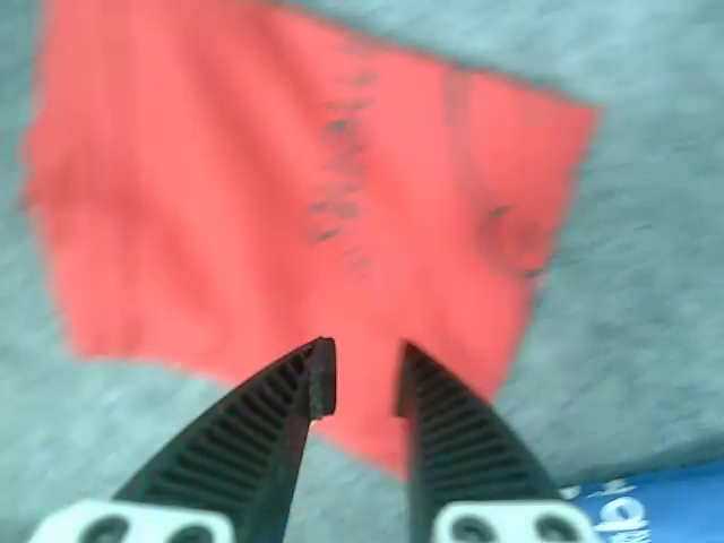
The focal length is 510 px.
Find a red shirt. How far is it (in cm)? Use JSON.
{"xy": [282, 192], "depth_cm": 18.6}
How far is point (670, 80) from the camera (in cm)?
17.5
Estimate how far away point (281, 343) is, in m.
0.211
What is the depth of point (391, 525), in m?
0.251
